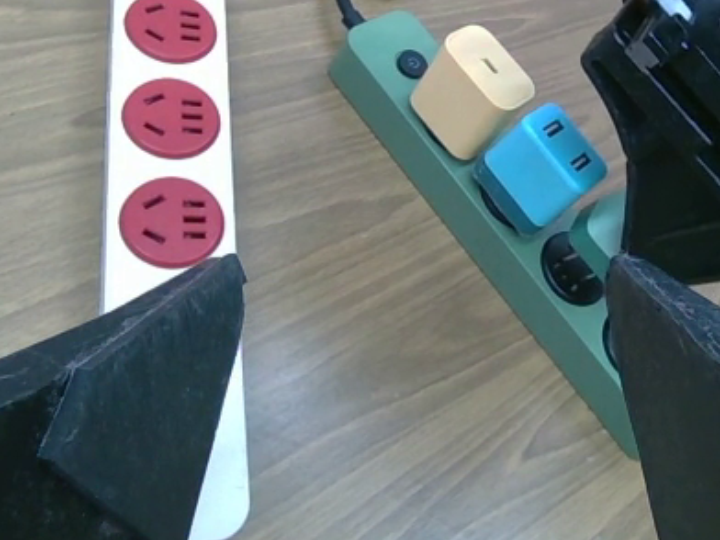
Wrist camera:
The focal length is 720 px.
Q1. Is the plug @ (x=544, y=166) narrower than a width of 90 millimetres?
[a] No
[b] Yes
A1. b

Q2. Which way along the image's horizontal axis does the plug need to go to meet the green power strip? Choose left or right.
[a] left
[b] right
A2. a

